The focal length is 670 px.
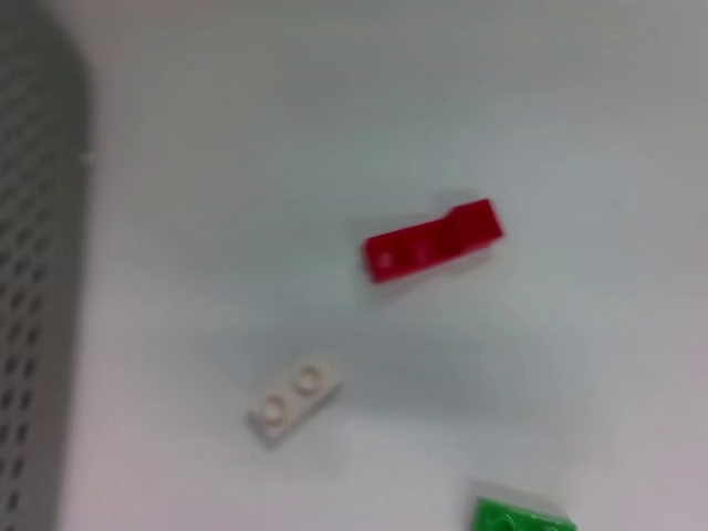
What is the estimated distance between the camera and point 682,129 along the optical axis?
0.830 feet

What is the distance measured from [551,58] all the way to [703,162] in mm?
68

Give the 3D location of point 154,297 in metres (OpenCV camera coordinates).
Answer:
(-0.074, 0.010, 0.259)

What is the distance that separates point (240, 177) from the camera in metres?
0.27

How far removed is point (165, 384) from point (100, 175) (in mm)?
88

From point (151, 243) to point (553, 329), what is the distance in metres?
0.15

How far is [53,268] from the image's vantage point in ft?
0.76

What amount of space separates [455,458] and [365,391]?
39 mm

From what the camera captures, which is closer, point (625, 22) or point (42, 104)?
point (42, 104)

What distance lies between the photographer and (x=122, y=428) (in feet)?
0.82

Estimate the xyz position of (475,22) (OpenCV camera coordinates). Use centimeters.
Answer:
(5.1, -9.8, 27.0)

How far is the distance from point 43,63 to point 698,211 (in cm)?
23.7

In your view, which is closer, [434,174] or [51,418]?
[51,418]

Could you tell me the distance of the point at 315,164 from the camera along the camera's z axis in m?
0.26

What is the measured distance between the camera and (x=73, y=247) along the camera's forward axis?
24.7cm

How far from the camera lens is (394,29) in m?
0.27

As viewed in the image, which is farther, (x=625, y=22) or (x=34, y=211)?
(x=625, y=22)

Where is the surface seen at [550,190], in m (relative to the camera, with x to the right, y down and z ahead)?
(0.076, -0.030, 0.253)

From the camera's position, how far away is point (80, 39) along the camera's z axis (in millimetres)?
287

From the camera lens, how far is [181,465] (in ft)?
0.80

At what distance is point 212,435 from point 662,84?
21.3 cm
